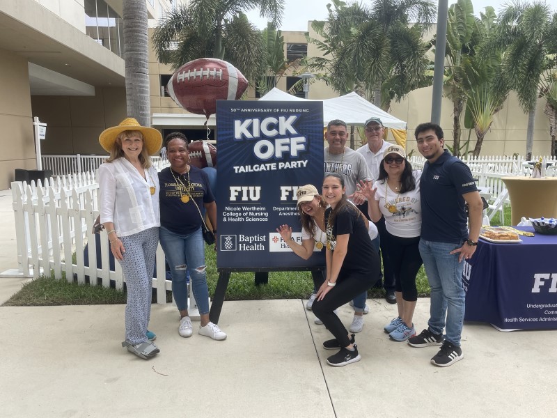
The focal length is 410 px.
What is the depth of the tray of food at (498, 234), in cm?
382.4
